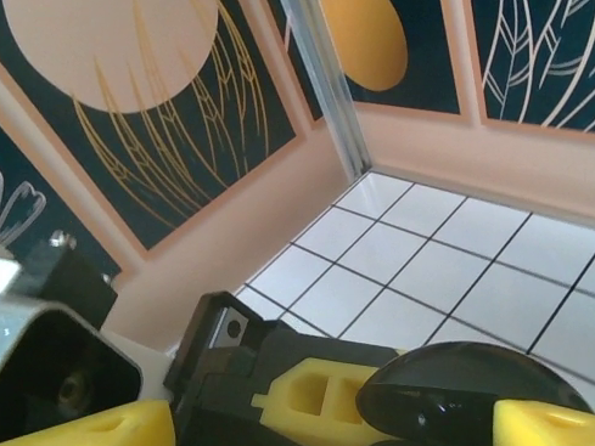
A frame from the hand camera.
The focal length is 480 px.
Of the spot at [141, 283] and the spot at [11, 417], the one sitting further away is the spot at [141, 283].
From the lens, the spot at [426, 73] is about 67.1 cm away.
The spot at [321, 30] appears at a camera distance of 76.3 cm.
The straight-line distance between the spot at [426, 73] and the spot at [585, 365] is 42.6 cm.
Between the spot at [321, 30] and the spot at [124, 119], the distance is 33.3 cm.
Between the spot at [59, 349] and the spot at [585, 365], the lens is nearest to the spot at [59, 349].
From the spot at [59, 349] to the spot at [11, 417] it is 1.3 cm.
The spot at [124, 119] is at a depth of 64.5 cm.
